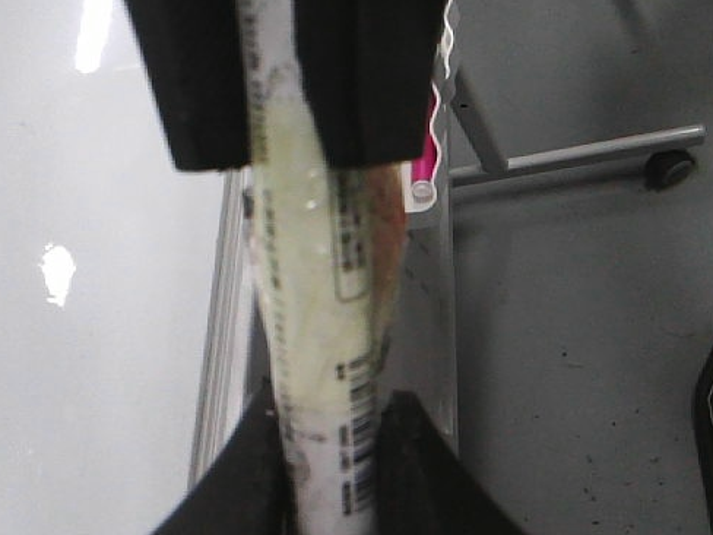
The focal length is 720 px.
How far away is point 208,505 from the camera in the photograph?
3.13 inches

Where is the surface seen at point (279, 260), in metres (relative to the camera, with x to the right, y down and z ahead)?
(-0.009, -0.001, 0.083)

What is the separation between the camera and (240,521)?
0.08m

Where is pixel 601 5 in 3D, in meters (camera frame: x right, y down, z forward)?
(0.421, -0.453, 1.246)

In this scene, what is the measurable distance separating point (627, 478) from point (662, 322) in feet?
0.73

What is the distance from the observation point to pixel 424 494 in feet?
0.28

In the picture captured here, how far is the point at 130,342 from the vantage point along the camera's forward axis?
0.875 feet

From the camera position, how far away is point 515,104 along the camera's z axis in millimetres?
1239

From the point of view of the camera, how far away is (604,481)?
1.01 m

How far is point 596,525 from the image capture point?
99.2 cm

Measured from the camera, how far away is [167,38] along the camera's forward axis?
7.6 cm

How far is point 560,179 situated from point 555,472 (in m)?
0.45

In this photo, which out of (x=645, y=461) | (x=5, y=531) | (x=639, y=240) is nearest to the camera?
(x=5, y=531)

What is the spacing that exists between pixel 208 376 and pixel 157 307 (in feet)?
0.11

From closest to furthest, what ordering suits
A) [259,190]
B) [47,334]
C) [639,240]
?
1. [259,190]
2. [47,334]
3. [639,240]

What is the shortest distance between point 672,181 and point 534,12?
0.41 meters

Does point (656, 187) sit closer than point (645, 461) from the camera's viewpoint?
No

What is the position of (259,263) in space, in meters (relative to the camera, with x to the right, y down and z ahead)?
(-0.012, 0.000, 0.086)

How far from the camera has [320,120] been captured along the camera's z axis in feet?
0.24

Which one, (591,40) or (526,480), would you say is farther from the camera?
(591,40)

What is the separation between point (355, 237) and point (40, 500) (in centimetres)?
20.4

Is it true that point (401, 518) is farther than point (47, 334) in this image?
No

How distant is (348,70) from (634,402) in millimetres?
1054
